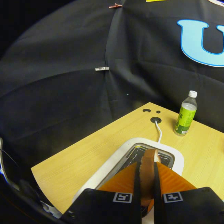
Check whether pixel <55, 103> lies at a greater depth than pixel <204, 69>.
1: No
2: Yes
2: Yes
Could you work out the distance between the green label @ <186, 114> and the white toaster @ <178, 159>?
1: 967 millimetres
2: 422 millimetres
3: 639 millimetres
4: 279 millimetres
4: 279 millimetres
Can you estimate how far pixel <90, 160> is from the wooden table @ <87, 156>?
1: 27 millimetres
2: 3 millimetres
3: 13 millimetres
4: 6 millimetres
1: 27 millimetres
